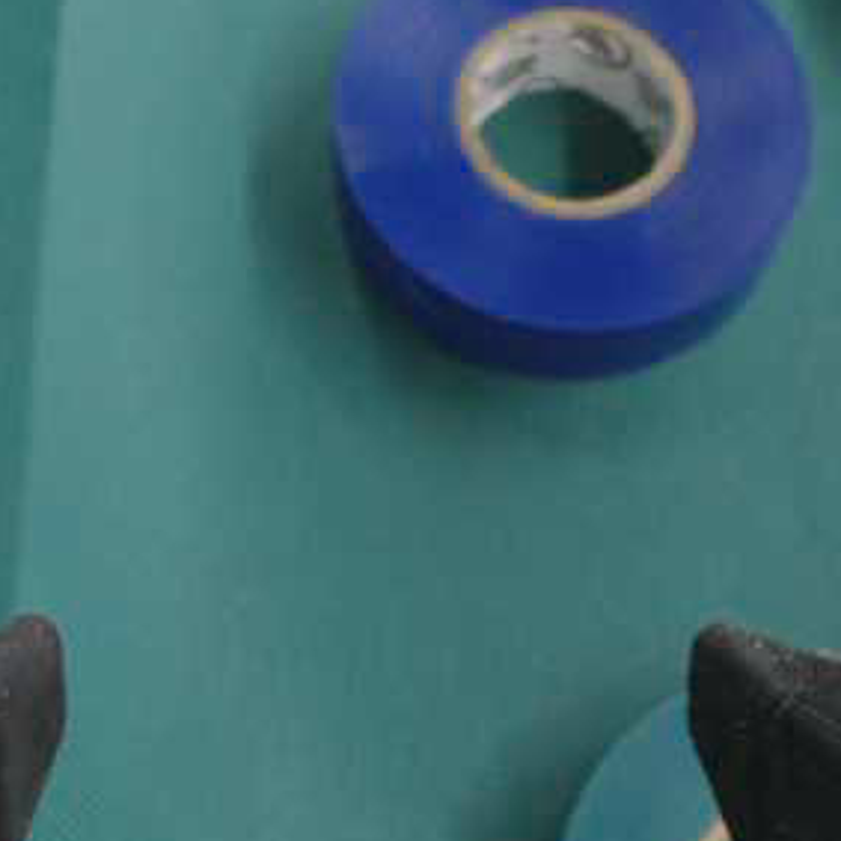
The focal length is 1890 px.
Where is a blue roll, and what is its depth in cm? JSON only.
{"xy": [548, 286], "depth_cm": 28.2}
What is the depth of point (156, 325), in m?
0.297
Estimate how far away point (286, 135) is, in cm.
31.0
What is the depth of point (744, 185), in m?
0.288
